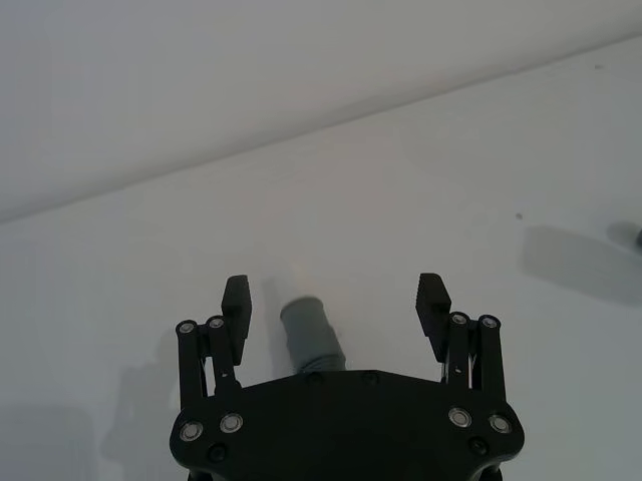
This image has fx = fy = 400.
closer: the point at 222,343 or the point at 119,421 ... The point at 222,343.
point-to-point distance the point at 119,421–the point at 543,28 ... 21 inches.
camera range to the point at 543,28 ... 17 inches.
